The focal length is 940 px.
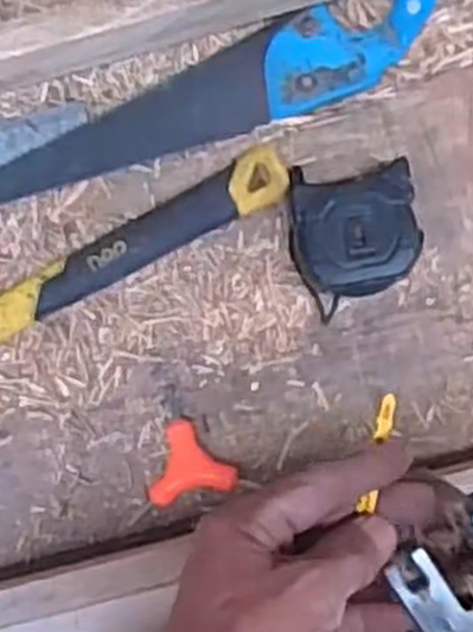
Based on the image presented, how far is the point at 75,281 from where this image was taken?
2.128 feet

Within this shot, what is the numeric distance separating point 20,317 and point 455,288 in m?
0.304

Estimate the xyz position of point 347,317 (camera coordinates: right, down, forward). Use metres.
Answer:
(0.078, 0.002, 0.673)

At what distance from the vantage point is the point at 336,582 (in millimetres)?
366

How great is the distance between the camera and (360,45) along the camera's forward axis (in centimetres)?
69.9

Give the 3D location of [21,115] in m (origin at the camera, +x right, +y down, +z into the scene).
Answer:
(-0.155, -0.143, 0.690)

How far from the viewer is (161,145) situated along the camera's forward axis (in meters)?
0.691

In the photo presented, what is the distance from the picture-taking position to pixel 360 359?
2.193ft

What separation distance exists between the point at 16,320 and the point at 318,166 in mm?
239

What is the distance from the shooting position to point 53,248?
67.3 centimetres

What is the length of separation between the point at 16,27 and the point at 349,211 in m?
0.254

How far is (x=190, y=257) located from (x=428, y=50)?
22.7 centimetres

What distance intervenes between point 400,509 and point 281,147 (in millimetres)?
333

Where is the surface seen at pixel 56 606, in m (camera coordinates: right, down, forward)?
(-0.117, 0.189, 0.595)

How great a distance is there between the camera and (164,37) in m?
0.665

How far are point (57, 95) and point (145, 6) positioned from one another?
0.098m

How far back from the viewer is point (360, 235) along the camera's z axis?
0.640 metres

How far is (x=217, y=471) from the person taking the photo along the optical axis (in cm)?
64.2
